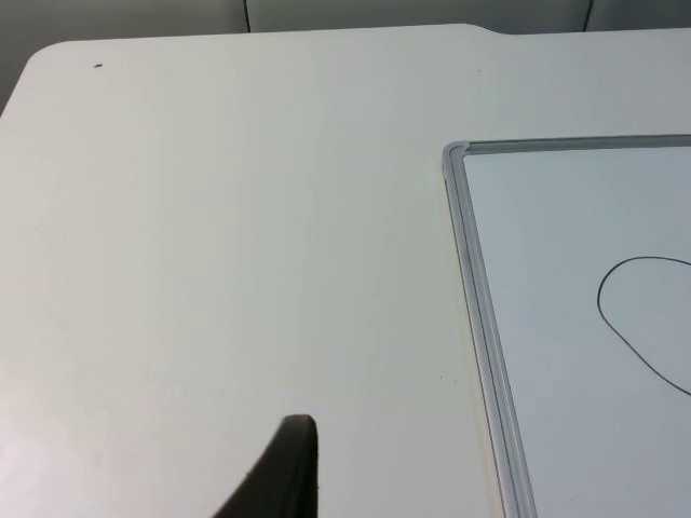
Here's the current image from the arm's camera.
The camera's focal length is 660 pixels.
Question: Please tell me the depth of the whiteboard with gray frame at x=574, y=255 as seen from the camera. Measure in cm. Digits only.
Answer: 50.9

